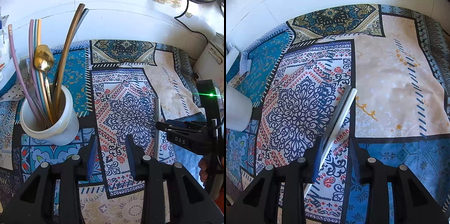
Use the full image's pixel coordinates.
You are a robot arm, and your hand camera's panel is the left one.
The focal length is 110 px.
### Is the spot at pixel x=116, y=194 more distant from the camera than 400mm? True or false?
False.

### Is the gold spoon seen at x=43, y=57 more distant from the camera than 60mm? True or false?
True.

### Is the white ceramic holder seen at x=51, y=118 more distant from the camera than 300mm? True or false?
False.

